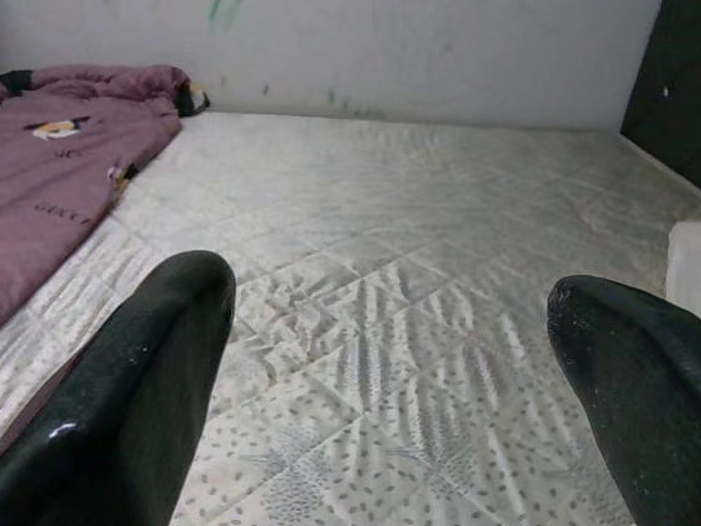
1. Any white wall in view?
yes
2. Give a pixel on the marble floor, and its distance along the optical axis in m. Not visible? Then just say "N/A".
N/A
